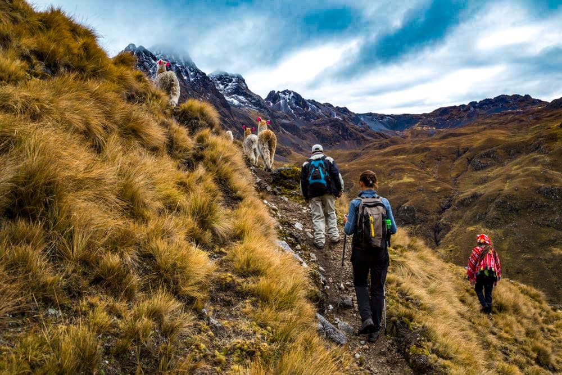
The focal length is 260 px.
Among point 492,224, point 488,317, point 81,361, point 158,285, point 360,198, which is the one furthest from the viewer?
point 492,224

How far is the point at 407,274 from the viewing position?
7.14 meters

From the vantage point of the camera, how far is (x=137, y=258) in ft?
9.50

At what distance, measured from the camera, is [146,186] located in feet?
13.2

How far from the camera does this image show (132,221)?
10.7 feet

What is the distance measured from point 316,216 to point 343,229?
2.22m

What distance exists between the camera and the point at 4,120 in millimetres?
2928

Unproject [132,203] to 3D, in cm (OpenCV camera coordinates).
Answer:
(-206, 23, 362)

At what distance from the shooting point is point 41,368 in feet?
5.15

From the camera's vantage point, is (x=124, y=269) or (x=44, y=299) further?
(x=124, y=269)

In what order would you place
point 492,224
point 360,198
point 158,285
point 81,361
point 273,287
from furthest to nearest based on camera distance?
point 492,224, point 360,198, point 273,287, point 158,285, point 81,361

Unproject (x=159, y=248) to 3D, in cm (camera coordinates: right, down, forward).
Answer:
(-142, 71, 304)

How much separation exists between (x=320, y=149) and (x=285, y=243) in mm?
3007

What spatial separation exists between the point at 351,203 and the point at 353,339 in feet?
7.60

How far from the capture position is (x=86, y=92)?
5039 millimetres

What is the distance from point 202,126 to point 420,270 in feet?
27.1

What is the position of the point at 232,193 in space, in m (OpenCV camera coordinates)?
(-1.20, 0.15, 6.40)

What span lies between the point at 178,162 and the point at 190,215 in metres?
2.17

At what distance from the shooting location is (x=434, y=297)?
6.51m

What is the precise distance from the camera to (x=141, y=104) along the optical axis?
6.91 m

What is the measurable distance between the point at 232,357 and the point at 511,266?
85959 mm

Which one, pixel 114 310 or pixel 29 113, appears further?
pixel 29 113
